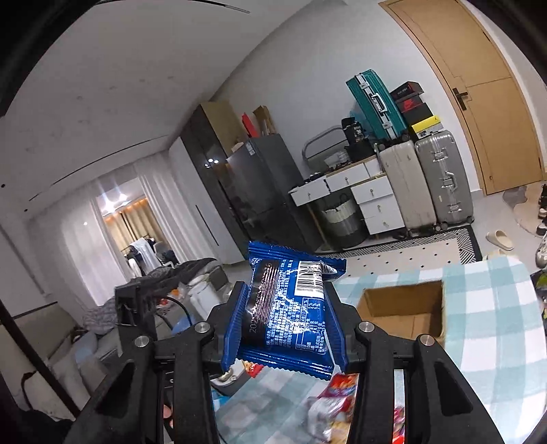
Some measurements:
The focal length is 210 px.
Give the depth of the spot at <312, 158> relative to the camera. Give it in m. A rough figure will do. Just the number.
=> 2.4
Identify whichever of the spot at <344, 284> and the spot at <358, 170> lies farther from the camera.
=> spot at <358, 170>
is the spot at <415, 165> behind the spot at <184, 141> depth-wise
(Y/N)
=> N
